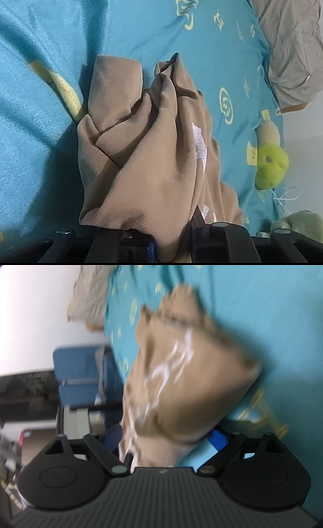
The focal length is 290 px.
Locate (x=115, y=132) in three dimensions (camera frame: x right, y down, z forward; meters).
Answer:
(-0.025, 0.001, 0.151)

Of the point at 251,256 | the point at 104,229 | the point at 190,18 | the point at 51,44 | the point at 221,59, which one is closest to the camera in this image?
the point at 251,256

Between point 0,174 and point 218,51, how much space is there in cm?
49.3

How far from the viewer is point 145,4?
332 mm

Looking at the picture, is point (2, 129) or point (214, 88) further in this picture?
point (214, 88)

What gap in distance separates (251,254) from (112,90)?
13.0cm

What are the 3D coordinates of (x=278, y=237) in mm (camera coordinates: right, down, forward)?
(39, 36, 86)

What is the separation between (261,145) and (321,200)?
676 mm

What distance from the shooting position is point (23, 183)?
159 millimetres

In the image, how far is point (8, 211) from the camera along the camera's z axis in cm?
14.6

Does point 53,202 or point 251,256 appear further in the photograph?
point 53,202

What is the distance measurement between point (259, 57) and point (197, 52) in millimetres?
644

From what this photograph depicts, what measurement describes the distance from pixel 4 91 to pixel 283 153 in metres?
0.70

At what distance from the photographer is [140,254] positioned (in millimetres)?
93

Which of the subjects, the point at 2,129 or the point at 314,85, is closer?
the point at 2,129

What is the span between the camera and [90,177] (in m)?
0.13

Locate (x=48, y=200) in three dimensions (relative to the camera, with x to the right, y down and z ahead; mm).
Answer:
(-75, 45, 173)

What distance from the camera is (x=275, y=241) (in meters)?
0.08

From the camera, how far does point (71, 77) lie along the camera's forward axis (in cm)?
20.6

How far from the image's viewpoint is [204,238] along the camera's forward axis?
0.10 metres

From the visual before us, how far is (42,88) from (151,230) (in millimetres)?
128

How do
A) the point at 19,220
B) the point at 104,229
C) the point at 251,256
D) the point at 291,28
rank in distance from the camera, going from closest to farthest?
the point at 251,256 → the point at 104,229 → the point at 19,220 → the point at 291,28

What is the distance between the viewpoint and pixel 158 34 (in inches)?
13.54
